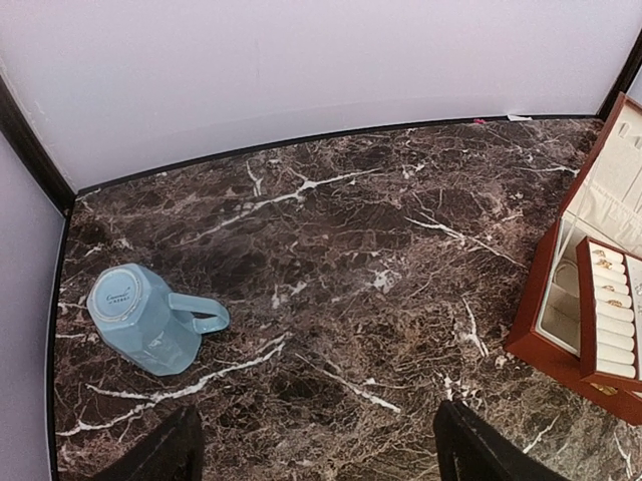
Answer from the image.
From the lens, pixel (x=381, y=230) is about 40.8 cm away.
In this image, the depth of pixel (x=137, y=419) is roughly 28.3 cm.
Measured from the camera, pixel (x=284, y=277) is 37.4 cm away.
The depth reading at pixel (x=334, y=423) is 28.9 cm.
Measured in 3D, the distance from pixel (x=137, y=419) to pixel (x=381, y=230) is 34.5 cm.
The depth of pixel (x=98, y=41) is 31.2 cm.
